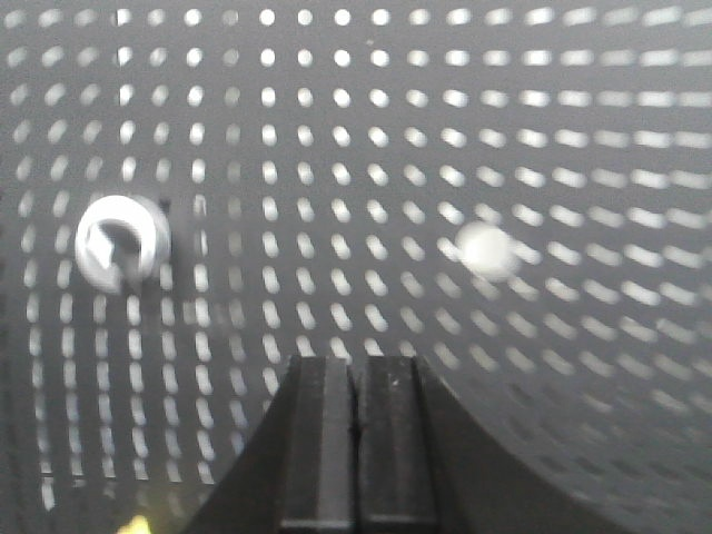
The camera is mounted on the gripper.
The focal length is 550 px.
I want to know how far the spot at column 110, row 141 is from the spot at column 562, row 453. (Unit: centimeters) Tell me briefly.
Close to 24.7 cm.

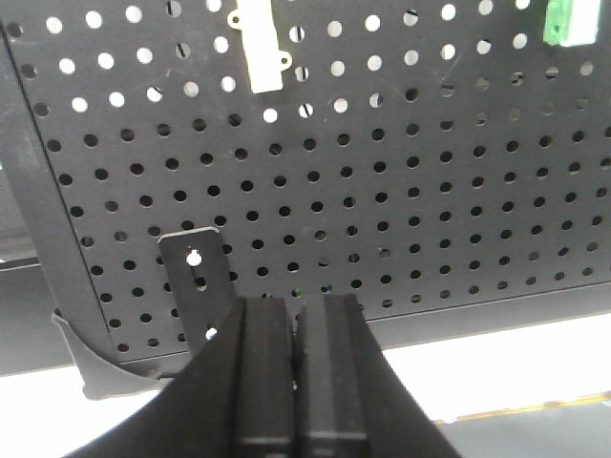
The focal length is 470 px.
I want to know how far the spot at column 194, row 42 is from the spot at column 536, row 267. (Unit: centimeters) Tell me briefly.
Close to 20.7 cm.

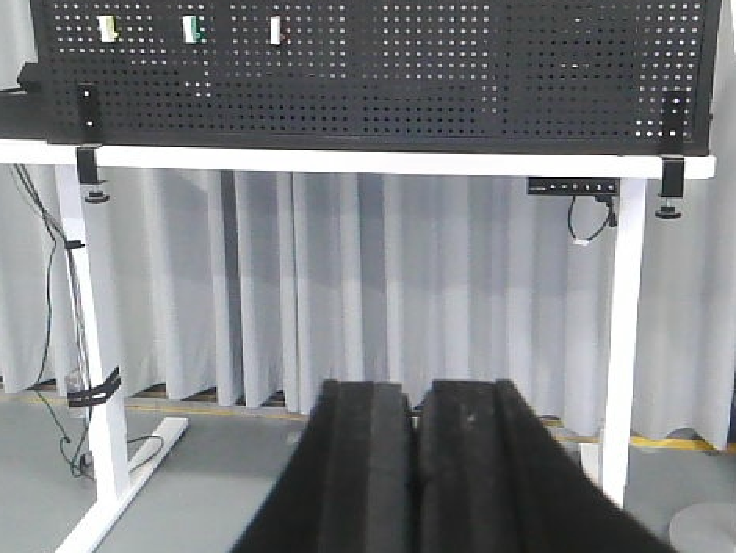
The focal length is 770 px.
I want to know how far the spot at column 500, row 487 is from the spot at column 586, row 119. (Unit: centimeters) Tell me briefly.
Close to 108.2 cm.

